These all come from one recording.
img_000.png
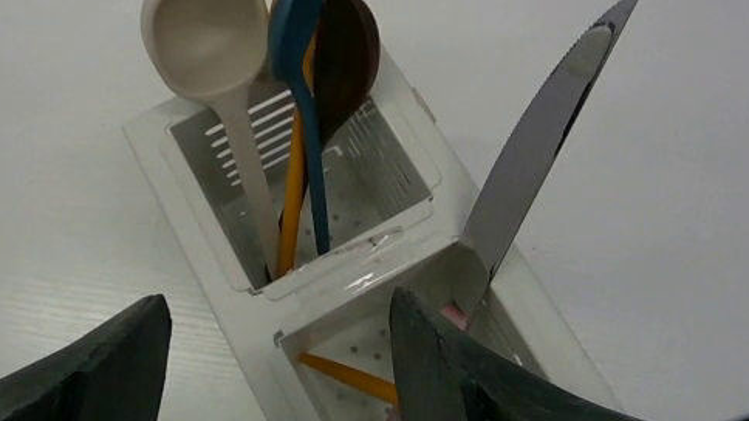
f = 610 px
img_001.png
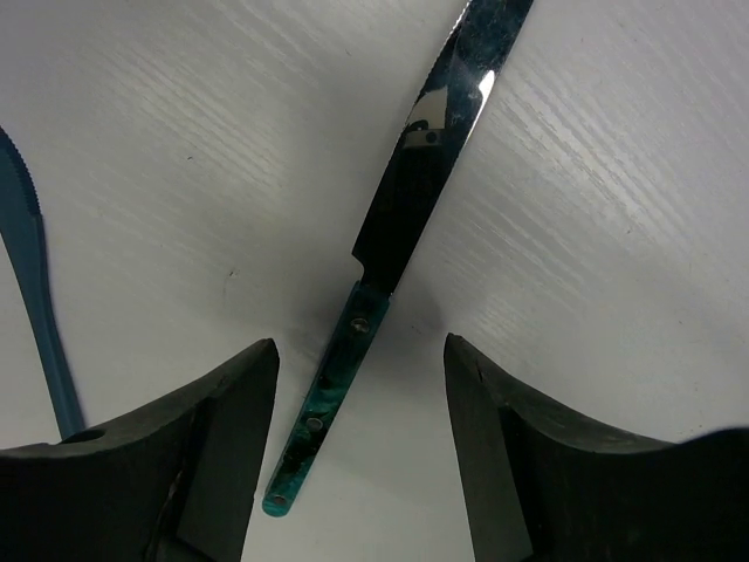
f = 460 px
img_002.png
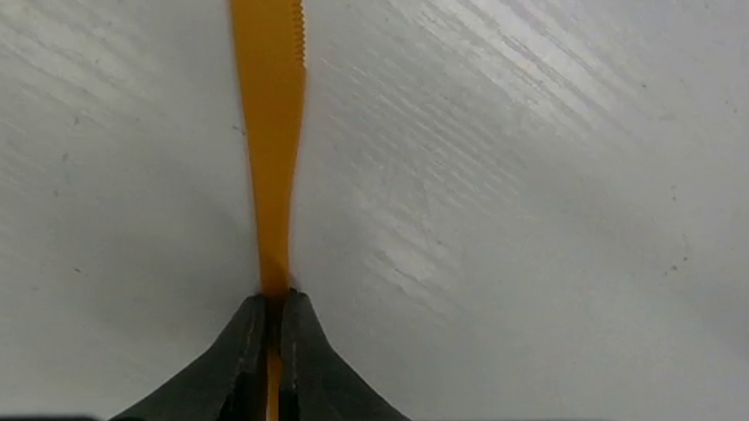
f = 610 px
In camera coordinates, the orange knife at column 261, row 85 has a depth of 12 cm.
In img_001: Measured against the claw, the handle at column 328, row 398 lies left.
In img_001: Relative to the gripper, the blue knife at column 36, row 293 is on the left.
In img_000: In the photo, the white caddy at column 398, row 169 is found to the right of the gripper.
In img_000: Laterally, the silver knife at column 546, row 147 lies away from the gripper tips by 8 cm right.
